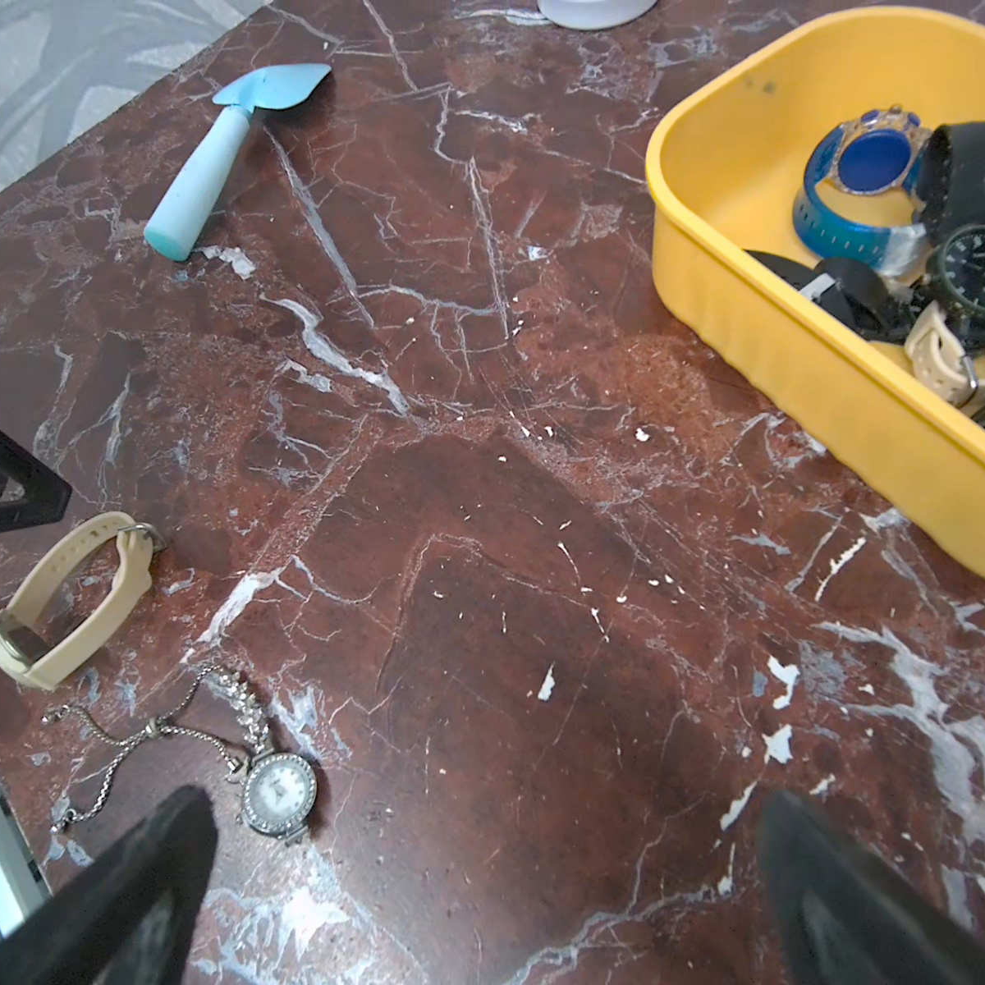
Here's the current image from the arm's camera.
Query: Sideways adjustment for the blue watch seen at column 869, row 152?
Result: Right 18.8cm
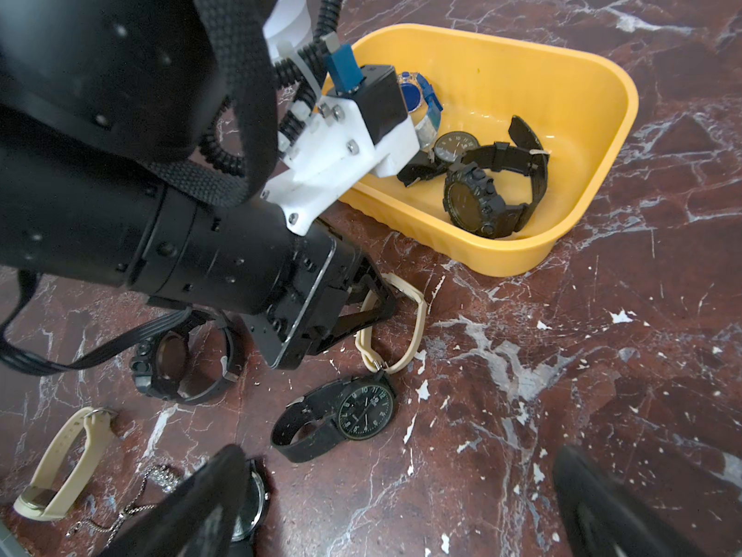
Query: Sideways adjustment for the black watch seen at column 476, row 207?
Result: Right 5.5cm
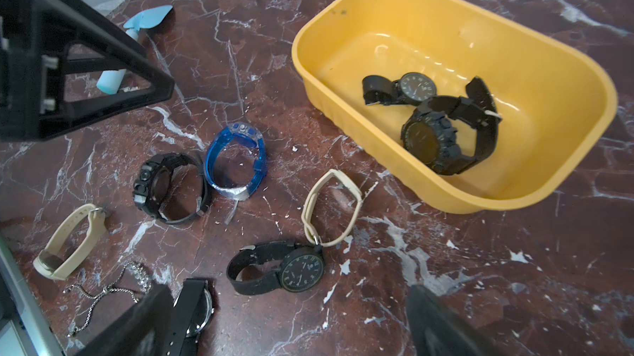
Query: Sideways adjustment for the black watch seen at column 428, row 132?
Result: Right 12.2cm
